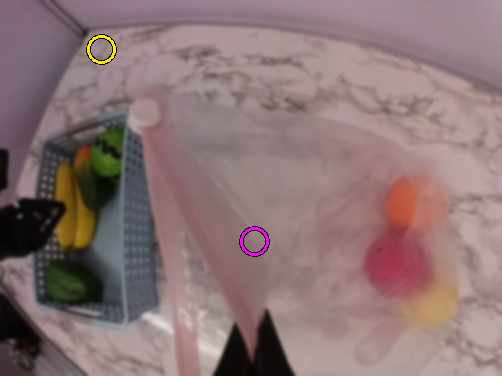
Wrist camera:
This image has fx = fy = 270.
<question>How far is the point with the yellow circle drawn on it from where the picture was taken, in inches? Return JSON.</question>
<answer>{"value_in": 20.6}</answer>
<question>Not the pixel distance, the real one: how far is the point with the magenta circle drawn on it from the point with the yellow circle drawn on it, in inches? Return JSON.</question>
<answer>{"value_in": 22.0}</answer>
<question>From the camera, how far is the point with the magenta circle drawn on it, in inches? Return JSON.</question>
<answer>{"value_in": 13.4}</answer>
